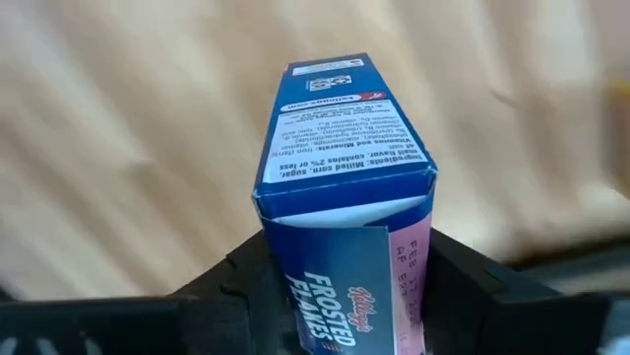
Operator: Figure out if the end effector must move up or down in its own image frame to point at the box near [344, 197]. Reply in plain English.
Robot: Head up to aim at the box.
Operator: Find the left/right offset of the box relative to the tips of the gripper. Reply in plain English.
Robot: It comes to 0.6 centimetres to the left.
